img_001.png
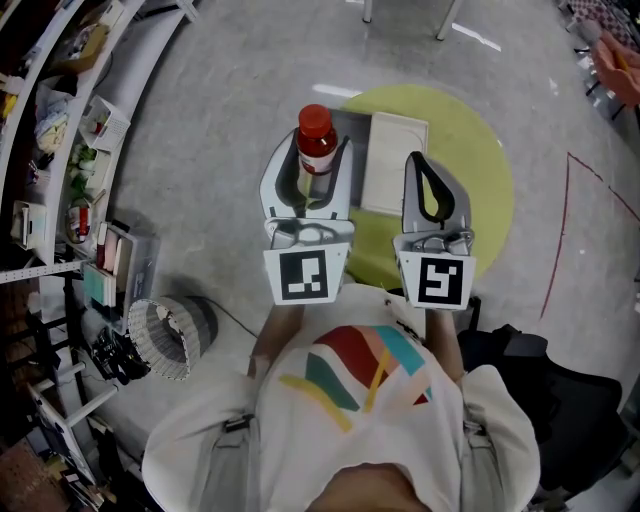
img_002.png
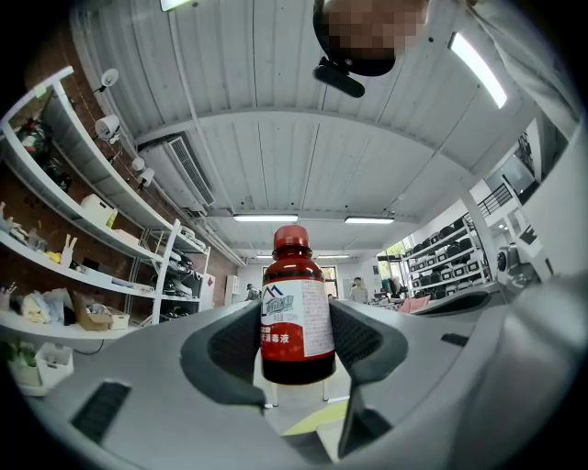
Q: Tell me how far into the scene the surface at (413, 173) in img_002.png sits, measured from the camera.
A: 1.83 metres.
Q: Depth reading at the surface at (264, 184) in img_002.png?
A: 2.17 metres.
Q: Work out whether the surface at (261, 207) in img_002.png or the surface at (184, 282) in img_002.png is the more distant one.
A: The surface at (261, 207) in img_002.png.
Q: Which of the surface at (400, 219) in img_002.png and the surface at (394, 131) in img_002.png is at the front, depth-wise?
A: The surface at (394, 131) in img_002.png.
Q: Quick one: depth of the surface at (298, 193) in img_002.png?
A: 2.38 metres.
